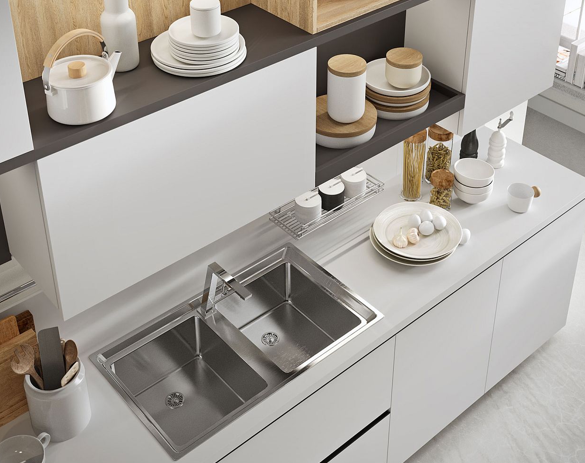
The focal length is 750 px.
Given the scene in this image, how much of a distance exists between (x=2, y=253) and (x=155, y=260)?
0.46m

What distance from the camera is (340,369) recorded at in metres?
2.15

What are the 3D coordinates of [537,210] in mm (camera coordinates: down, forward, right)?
(-74, 2658, 869)

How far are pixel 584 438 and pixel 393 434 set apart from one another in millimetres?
862

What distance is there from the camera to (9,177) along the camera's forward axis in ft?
5.54

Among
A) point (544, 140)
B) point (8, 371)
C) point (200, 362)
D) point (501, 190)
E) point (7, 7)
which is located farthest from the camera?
point (544, 140)

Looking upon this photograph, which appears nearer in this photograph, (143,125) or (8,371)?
(143,125)

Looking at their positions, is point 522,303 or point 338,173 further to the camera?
point 522,303

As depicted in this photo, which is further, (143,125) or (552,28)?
(552,28)

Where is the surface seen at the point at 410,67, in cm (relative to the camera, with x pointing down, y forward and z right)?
(-49, 223, 35)

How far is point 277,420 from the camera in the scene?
206cm

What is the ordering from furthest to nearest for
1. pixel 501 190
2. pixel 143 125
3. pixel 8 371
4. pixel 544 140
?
1. pixel 544 140
2. pixel 501 190
3. pixel 8 371
4. pixel 143 125

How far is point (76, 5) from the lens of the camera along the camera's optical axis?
1687 mm

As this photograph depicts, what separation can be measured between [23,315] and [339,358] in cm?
88

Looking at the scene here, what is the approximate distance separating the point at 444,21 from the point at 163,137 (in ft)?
3.49

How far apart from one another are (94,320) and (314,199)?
2.63 ft

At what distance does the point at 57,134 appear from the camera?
1503 millimetres

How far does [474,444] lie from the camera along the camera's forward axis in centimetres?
289

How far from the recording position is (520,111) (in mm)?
3372

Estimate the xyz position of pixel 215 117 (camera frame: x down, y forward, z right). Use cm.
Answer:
(-27, 174, -18)

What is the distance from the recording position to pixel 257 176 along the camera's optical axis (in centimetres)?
194

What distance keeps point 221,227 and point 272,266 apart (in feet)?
1.76

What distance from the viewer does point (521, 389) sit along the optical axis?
308 cm
